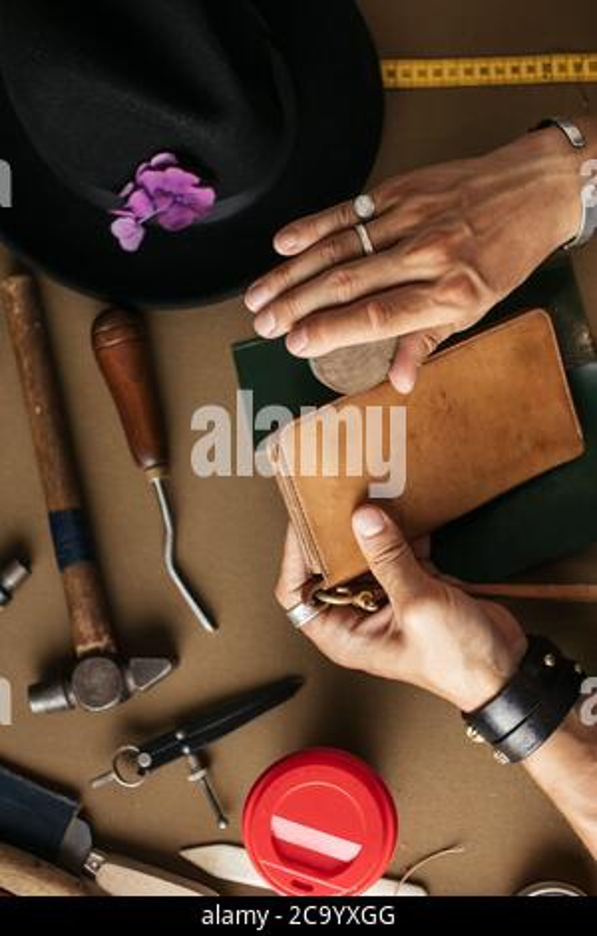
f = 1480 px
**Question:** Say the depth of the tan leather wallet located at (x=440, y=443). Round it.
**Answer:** Roughly 34 inches.

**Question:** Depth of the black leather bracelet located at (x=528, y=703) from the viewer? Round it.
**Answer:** Roughly 32 inches.

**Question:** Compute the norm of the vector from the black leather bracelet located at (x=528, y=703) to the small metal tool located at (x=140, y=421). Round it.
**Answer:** Roughly 11 inches.

